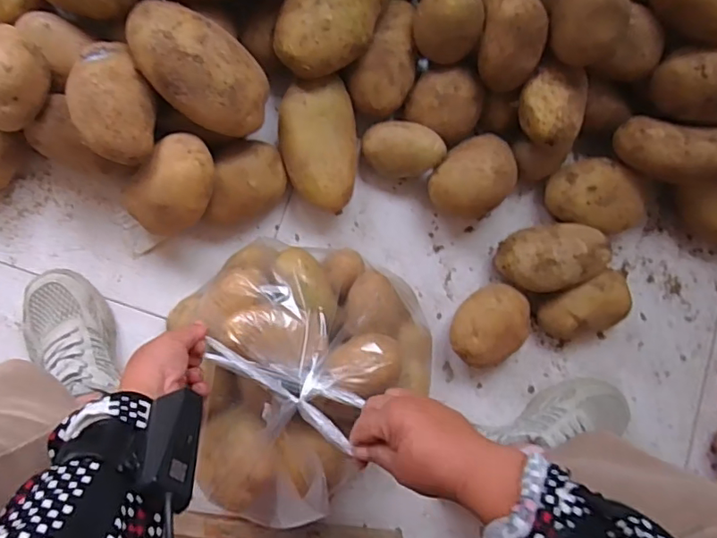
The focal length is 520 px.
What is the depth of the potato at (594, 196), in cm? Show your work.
Edges: (543, 197), (645, 197)
Real size: about 13.5 cm
Size in pixels = 645 - 543 = 102 px
Distance = focal length * real size / size in pixels = 520 * 13.5 / 102 = 68.8 cm
